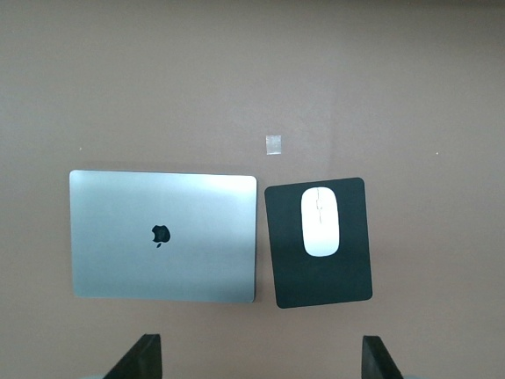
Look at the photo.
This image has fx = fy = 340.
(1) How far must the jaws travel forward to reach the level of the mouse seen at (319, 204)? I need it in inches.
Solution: 15.7 inches.
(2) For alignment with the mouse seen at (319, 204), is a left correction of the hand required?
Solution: Nope.
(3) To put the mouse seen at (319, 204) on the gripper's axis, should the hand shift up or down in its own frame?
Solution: Up.
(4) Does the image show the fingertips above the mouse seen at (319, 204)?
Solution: Nope.
